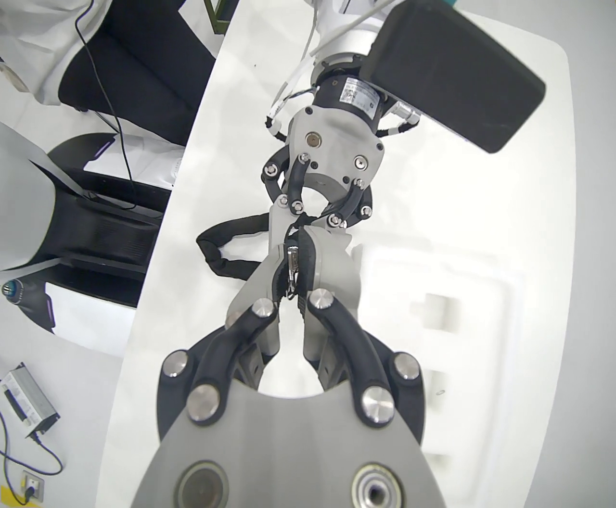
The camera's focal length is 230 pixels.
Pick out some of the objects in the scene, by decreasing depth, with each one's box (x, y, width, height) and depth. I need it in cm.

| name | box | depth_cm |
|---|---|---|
| black and white chair | [0, 123, 184, 208] | 56.1 |
| white foam tray | [353, 244, 170, 264] | 26.6 |

